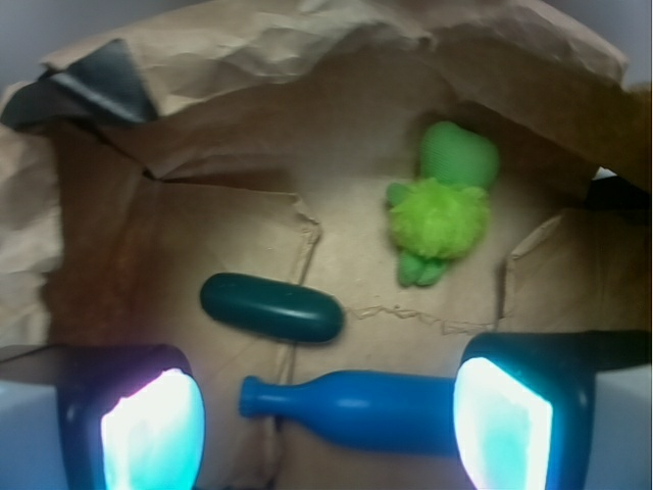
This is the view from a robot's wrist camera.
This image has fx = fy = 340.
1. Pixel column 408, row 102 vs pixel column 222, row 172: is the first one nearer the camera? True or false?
true
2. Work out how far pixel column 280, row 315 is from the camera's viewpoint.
Roughly 5.8 in from the viewpoint.
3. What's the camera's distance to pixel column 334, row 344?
It's about 6.7 in away.
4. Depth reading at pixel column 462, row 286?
6.7 in, roughly.
